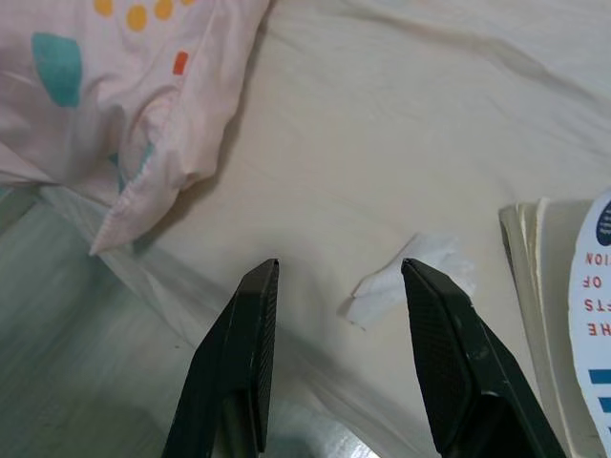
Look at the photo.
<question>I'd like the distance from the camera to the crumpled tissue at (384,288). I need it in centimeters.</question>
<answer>About 28.5 cm.</answer>
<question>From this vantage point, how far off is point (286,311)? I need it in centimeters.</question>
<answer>Maybe 29.9 cm.</answer>
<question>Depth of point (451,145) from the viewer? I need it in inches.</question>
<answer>Point (451,145) sits about 13.6 in away.</answer>
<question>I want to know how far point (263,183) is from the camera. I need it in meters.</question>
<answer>0.345 m, roughly.</answer>
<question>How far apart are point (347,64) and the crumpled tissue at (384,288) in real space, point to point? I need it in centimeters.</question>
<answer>Close to 23.9 cm.</answer>
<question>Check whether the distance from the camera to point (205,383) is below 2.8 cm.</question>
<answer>Nope.</answer>
